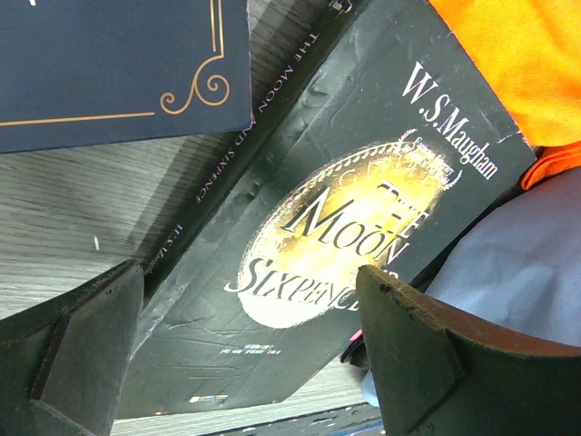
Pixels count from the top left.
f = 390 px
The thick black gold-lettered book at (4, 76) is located 9.9 cm from the end effector's fingertips.
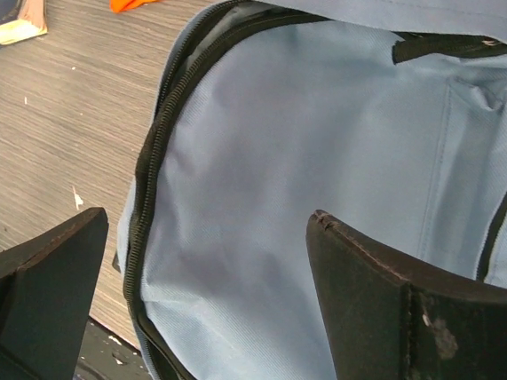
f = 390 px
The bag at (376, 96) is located 15.0 cm from the end effector's fingertips.
